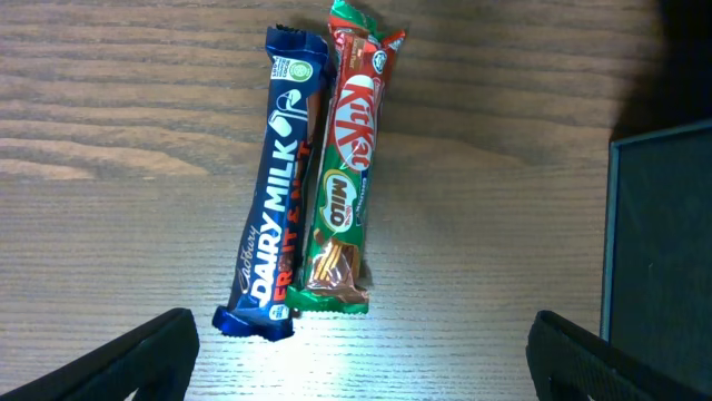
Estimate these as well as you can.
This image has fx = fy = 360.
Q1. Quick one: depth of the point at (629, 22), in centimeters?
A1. 17.9 cm, roughly.

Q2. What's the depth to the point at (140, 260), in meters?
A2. 0.188 m.

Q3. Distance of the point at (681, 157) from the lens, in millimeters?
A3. About 141 mm.

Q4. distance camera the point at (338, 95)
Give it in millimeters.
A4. It's about 155 mm away.

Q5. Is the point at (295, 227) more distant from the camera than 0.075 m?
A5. Yes.

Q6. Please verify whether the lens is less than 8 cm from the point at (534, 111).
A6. No.

